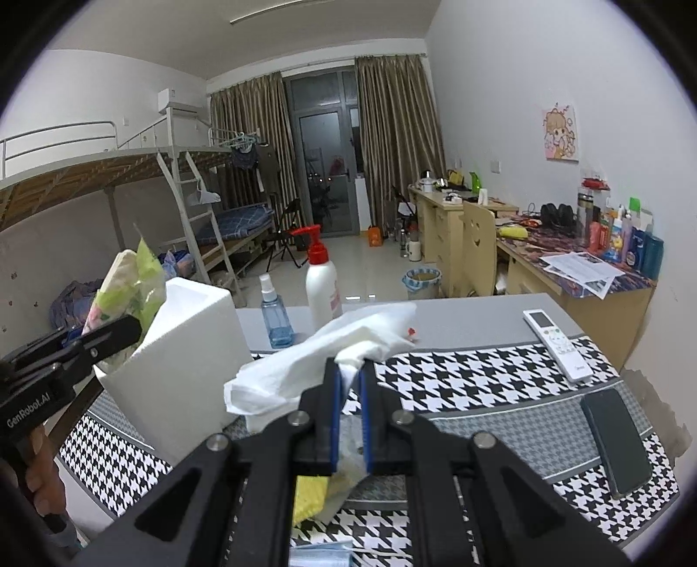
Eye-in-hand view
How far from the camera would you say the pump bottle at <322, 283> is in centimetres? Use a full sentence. Relative to the camera, the pump bottle at <322, 283> sits at a depth of 36.1 cm.
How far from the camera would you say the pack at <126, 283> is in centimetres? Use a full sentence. Relative to the camera, the pack at <126, 283> sits at a depth of 12.2 cm.
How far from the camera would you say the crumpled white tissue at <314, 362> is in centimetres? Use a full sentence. Relative to the camera, the crumpled white tissue at <314, 362> sits at a depth of 11.7 cm.
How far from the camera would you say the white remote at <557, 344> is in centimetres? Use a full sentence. Relative to the camera, the white remote at <557, 344> sits at a depth of 32.4 cm.
